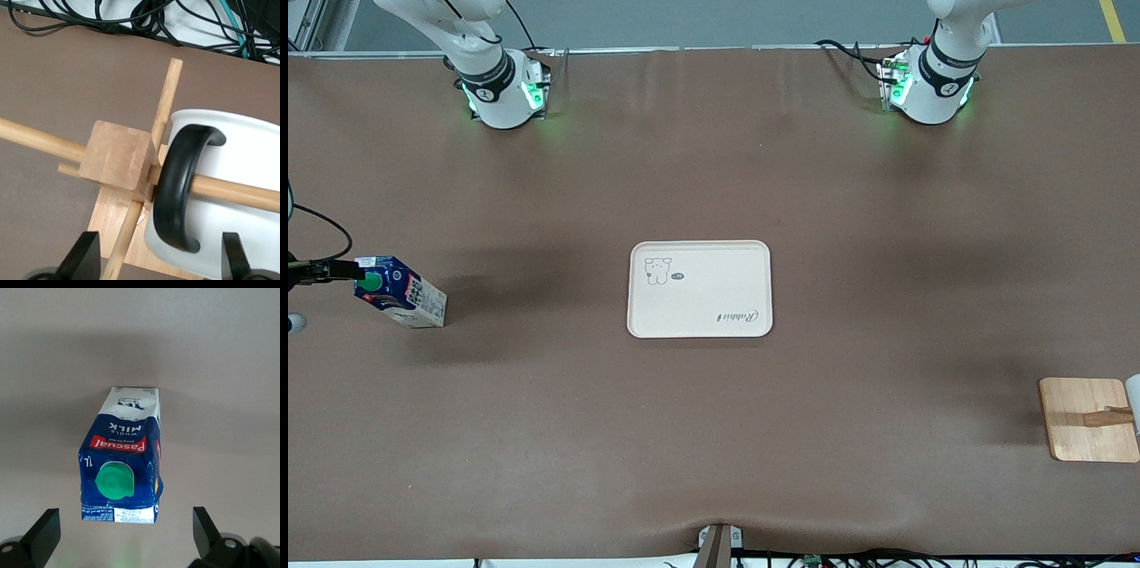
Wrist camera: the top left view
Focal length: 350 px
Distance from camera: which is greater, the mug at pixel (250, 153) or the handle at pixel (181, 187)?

The mug.

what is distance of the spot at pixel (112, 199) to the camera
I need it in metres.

0.480 metres.

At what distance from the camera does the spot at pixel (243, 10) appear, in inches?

19.6 inches.

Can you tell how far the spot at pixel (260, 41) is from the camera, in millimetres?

527 millimetres.

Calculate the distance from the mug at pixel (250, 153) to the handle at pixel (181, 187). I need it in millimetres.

49 millimetres.

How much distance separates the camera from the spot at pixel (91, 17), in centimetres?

55.8 centimetres.

